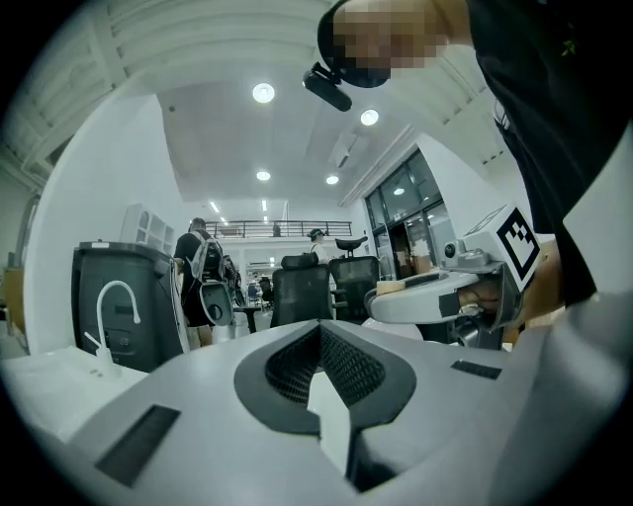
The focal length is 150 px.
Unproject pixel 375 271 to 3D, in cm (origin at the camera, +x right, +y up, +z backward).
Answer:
(58.4, -18.7, -146.9)

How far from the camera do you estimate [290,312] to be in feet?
3.71

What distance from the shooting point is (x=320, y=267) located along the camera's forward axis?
1.34 m

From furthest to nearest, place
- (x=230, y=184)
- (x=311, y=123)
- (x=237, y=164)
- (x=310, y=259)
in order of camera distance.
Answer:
(x=230, y=184)
(x=237, y=164)
(x=311, y=123)
(x=310, y=259)

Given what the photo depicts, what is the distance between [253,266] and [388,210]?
19.172ft

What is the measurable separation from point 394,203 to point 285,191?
4765 millimetres

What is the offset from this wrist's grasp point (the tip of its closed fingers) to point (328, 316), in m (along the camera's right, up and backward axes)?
(0.072, -0.432, -0.973)

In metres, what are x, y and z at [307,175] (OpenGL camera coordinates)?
(-0.475, 3.318, -5.940)

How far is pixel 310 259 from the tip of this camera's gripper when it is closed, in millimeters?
1273

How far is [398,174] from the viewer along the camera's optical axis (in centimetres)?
477.8

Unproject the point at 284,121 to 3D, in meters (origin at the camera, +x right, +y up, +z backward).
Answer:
(-1.020, 3.986, -3.579)

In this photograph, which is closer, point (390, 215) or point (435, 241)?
point (435, 241)

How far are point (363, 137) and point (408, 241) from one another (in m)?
3.92

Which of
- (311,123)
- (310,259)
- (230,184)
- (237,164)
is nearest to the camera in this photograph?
(310,259)

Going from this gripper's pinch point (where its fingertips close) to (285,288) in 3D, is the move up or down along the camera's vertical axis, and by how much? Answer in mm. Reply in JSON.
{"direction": "down", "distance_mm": 248}

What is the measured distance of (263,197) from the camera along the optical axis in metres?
6.70

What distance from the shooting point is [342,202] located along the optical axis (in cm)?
724.5

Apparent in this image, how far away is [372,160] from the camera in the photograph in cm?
487.6

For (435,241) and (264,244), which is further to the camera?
(264,244)

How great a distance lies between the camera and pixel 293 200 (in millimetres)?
7042

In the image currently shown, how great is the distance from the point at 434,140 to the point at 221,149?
259.97 inches

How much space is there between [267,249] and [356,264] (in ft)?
15.24

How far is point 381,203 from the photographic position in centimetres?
579.7

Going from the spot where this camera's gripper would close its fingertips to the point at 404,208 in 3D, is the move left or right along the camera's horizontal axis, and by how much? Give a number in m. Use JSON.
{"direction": "right", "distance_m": 3.076}

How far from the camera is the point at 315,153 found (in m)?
4.94

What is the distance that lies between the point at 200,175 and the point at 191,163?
0.68m

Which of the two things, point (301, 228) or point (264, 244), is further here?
point (301, 228)
